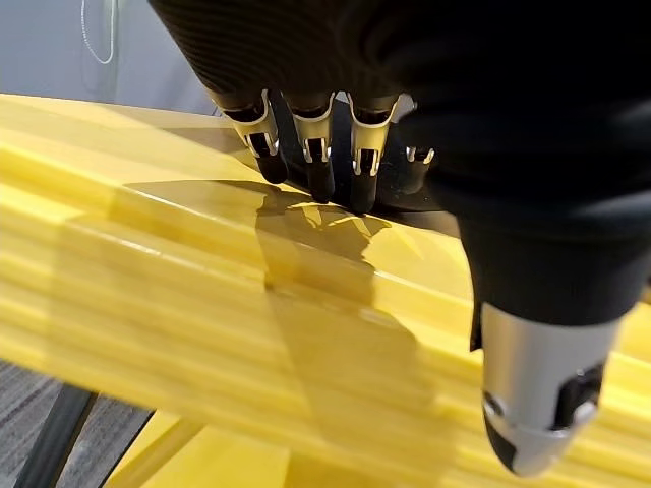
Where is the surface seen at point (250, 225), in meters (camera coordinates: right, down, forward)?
(-0.020, -0.009, 0.079)

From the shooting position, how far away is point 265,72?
3.04 inches

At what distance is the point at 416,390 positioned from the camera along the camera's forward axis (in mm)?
81

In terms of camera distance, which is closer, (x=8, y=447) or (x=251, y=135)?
(x=251, y=135)

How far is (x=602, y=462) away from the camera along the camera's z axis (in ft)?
0.289

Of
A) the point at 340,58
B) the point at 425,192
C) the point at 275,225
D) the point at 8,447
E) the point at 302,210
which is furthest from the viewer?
the point at 8,447

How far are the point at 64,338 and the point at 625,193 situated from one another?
122 mm

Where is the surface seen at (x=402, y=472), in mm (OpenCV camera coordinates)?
(21, 60, 92)

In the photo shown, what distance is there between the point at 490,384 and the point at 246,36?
0.089 metres

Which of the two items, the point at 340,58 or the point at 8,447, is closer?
the point at 340,58

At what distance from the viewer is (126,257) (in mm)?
70

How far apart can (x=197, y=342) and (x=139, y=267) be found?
0.023 meters

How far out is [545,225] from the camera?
4.7 centimetres

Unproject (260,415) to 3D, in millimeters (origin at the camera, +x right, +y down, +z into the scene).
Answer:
(-20, 42, 89)

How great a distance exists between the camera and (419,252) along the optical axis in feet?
0.387

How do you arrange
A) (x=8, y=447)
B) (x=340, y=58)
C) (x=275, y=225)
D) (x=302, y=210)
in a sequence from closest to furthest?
(x=340, y=58), (x=275, y=225), (x=302, y=210), (x=8, y=447)

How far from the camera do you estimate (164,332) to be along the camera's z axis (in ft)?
0.264

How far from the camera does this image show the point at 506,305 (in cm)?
5.8

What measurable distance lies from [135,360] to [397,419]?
0.234 ft

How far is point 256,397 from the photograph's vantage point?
8.7cm

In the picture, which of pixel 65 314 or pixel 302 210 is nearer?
pixel 65 314

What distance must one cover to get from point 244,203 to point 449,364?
7.5 cm
